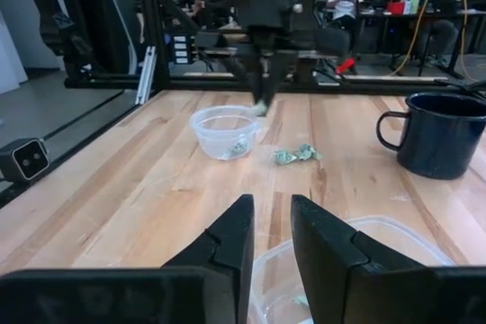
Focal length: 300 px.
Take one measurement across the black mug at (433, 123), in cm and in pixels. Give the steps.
Real size ≈ 12.5 cm
Edge pixels: (409, 169), (449, 94)
Size in pixels = √((449 − 409)² + (169 − 94)²) = 85 px
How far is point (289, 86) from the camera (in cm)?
73.1
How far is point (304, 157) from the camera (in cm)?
44.1
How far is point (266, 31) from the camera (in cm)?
33.1
